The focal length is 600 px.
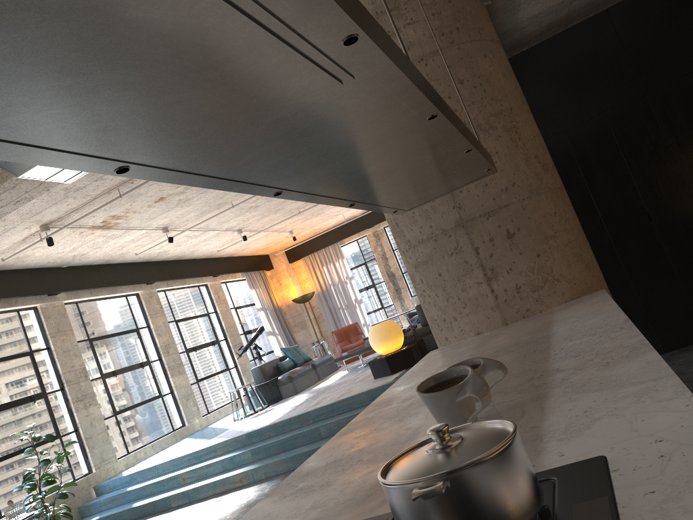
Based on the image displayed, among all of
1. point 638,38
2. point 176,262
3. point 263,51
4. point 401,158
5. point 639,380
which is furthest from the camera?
point 176,262

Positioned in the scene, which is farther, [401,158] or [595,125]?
[595,125]

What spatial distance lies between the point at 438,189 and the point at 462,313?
2.84ft

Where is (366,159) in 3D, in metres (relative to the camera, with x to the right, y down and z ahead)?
(0.06, -0.29, 1.75)

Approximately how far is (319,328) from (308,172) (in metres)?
13.3

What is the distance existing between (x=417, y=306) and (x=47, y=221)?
16.3 ft

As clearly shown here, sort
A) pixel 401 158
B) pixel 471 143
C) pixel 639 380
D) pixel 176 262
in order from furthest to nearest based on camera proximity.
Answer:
1. pixel 176 262
2. pixel 471 143
3. pixel 401 158
4. pixel 639 380

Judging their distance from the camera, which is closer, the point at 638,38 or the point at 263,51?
the point at 263,51

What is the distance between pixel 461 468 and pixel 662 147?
210 inches

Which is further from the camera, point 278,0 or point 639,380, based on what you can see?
point 639,380

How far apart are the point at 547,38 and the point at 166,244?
7116mm

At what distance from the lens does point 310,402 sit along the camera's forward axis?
8081 mm

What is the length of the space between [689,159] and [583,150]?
0.86 m

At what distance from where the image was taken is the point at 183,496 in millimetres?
7035

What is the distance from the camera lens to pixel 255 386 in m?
9.83

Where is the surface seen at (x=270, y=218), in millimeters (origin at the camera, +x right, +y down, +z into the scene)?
(-1460, -798, 11505)

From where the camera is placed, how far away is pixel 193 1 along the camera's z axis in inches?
27.2

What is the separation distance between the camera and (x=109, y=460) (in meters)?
8.80

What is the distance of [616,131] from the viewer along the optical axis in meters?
5.35

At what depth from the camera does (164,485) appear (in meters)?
7.54

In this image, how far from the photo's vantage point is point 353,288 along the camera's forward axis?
15201 mm

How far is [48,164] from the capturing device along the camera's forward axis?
0.98 meters

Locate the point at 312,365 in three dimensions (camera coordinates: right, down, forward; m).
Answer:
(-0.63, 1.95, 11.14)
